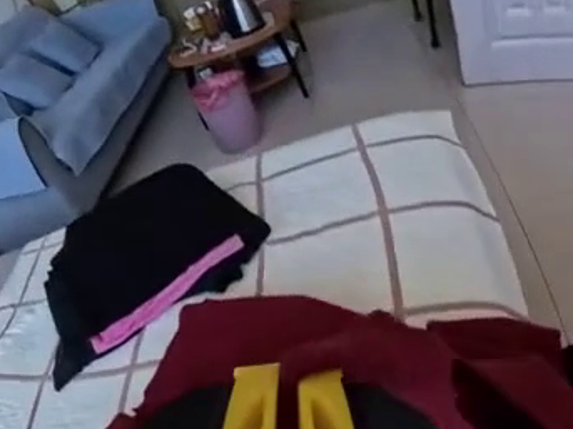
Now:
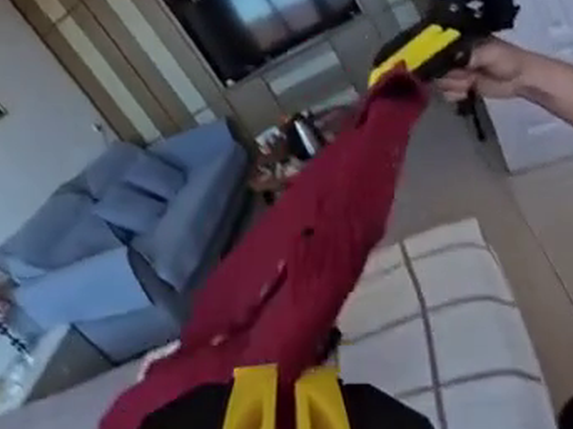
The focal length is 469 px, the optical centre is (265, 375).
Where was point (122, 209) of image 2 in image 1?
[23, 80]
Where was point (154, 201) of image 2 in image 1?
[60, 73]
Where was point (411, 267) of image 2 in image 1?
[367, 155]
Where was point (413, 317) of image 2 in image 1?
[369, 217]
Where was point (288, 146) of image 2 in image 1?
[220, 21]
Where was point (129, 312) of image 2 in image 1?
[18, 196]
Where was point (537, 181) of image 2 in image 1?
[494, 97]
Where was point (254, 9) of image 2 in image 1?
out of view
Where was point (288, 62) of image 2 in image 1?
out of view
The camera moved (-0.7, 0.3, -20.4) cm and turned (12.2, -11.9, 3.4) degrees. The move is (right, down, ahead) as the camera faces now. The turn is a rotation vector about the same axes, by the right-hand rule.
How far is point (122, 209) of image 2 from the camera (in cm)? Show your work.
Match in image 1: (23, 80)
Lens distortion: too large to triangulate
Estimated depth ≈ 273.2 cm
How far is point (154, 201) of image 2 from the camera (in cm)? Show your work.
Match in image 1: (60, 73)
Lens distortion: too large to triangulate
Estimated depth ≈ 290.8 cm
